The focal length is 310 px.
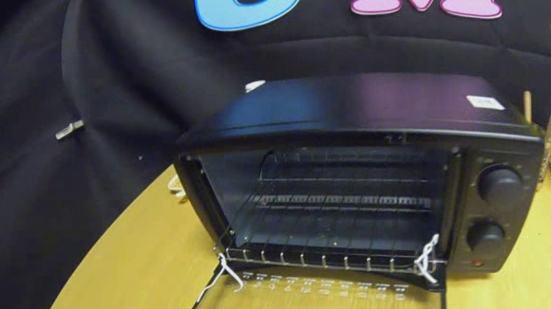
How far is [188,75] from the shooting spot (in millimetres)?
851

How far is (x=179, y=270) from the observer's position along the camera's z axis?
0.412 meters

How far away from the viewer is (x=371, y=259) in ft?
0.896

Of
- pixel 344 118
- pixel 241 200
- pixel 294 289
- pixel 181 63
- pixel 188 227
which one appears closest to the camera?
pixel 344 118

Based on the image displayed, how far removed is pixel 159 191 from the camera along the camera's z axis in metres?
0.659

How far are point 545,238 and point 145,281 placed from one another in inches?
22.78

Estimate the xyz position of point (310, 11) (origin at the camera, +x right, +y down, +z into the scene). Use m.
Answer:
(0.045, -0.409, 0.696)

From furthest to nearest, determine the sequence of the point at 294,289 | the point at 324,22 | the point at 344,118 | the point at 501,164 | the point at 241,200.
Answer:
the point at 324,22 > the point at 241,200 > the point at 294,289 > the point at 344,118 > the point at 501,164

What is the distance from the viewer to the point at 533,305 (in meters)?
0.196

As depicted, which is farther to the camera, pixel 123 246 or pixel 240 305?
pixel 123 246

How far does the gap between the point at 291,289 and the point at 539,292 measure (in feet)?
0.935

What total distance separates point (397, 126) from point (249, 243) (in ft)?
0.817

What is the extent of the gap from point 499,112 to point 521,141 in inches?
2.47

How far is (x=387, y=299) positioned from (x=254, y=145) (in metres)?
0.221

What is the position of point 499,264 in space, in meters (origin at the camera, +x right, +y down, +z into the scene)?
(0.221, 0.120, 0.232)

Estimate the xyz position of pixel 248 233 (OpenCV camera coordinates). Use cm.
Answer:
(-3.8, 11.4, 39.3)

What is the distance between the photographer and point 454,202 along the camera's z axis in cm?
22.9

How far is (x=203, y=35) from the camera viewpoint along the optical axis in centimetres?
78.8

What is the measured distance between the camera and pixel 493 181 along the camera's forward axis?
0.191m

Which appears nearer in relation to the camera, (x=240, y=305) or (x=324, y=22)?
(x=240, y=305)

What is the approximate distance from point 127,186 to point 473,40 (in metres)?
1.105

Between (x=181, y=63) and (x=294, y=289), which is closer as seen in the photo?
(x=294, y=289)

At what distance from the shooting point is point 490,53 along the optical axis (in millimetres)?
605
